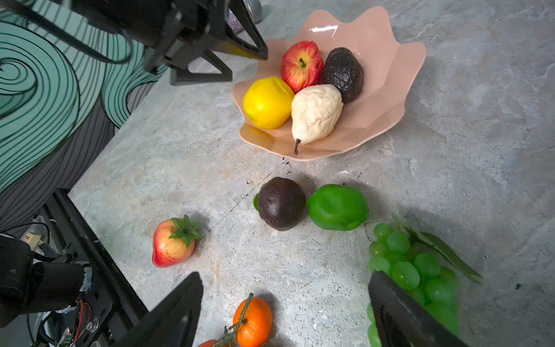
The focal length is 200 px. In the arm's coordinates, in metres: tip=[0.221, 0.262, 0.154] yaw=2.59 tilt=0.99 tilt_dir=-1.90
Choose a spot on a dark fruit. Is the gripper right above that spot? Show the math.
Dark fruit: pixel (280, 204)
Going straight down, the gripper lands at: (326, 281)
Gap right in the picture ≈ -0.034 m
Gap up in the picture ≈ 0.071 m
Picture right, in the arm's axes = (cos(yaw), sin(yaw)) = (cos(2.59), sin(2.59)) = (-0.852, 0.524)
Picture up, in the arm's axes = (-sin(yaw), cos(yaw)) = (-0.524, -0.852)
Move = gap right × picture right + gap up × picture up = -0.034 × (-0.852, 0.524) + 0.071 × (-0.524, -0.852) = (-0.008, -0.078) m
Goal = tip + move = (0.221, 0.262) + (-0.008, -0.078) = (0.213, 0.184) m
Distance to move = √((-0.008)² + (-0.078)²) = 0.078 m
Lined up (within 0.02 m)? 0.078 ≥ 0.02, so no
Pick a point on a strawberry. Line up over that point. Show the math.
Strawberry: pixel (173, 243)
Going straight down, the gripper lands at: (326, 281)
Gap right in the picture ≈ -0.188 m
Gap up in the picture ≈ 0.043 m
Picture right, in the arm's axes = (cos(yaw), sin(yaw)) = (cos(2.59), sin(2.59)) = (-0.852, 0.524)
Picture up, in the arm's axes = (-sin(yaw), cos(yaw)) = (-0.524, -0.852)
Move = gap right × picture right + gap up × picture up = -0.188 × (-0.852, 0.524) + 0.043 × (-0.524, -0.852) = (0.138, -0.135) m
Goal = tip + move = (0.221, 0.262) + (0.138, -0.135) = (0.359, 0.127) m
Distance to move = √(0.138² + (-0.135)²) = 0.193 m
Lined up to begin with (within 0.02 m)? 0.193 ≥ 0.02, so no
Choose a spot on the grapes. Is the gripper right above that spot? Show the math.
Grapes: pixel (414, 270)
Going straight down, the gripper lands at: (326, 281)
Gap right in the picture ≈ 0.076 m
Gap up in the picture ≈ 0.007 m
Picture right, in the arm's axes = (cos(yaw), sin(yaw)) = (cos(2.59), sin(2.59)) = (-0.852, 0.524)
Picture up, in the arm's axes = (-sin(yaw), cos(yaw)) = (-0.524, -0.852)
Move = gap right × picture right + gap up × picture up = 0.076 × (-0.852, 0.524) + 0.007 × (-0.524, -0.852) = (-0.068, 0.034) m
Goal = tip + move = (0.221, 0.262) + (-0.068, 0.034) = (0.153, 0.296) m
Distance to move = √((-0.068)² + 0.034²) = 0.076 m
Lined up (within 0.02 m)? 0.076 ≥ 0.02, so no
